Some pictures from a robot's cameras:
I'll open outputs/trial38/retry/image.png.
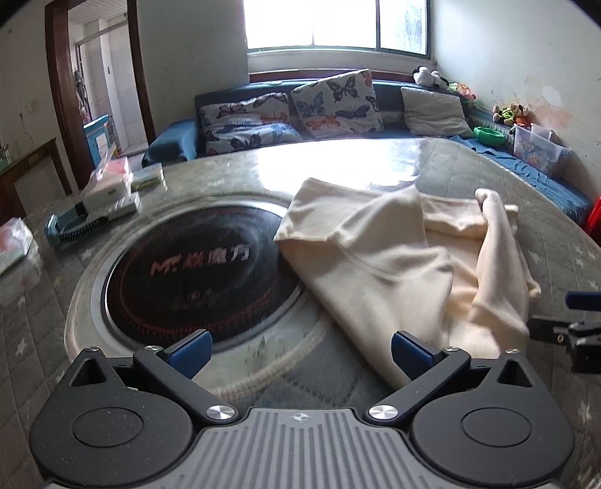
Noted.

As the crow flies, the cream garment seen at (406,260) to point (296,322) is 4 in.
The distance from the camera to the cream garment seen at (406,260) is 9 in.
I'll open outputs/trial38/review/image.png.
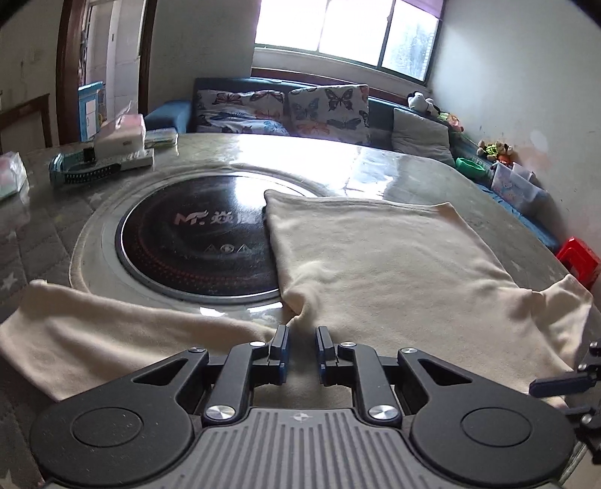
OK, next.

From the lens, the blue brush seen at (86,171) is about 11 in away.
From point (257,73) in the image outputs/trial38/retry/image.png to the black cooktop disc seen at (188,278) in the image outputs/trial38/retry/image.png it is 87 in.
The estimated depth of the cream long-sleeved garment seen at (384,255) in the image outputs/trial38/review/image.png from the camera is 11 in.
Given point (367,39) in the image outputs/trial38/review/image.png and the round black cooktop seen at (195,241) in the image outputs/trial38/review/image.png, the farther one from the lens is point (367,39) in the image outputs/trial38/review/image.png.
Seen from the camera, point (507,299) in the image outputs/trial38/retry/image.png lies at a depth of 7 in.
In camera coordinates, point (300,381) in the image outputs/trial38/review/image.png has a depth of 5 in.
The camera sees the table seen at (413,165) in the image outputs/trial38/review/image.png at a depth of 23 in.
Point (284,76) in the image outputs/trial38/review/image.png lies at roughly 76 in from the camera.
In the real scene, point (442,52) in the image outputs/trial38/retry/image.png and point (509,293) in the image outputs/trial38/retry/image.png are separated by 127 in, point to point.
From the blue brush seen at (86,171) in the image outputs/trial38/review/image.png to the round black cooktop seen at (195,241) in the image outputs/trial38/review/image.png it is 9 in.
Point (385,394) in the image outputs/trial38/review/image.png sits 3 in from the camera.
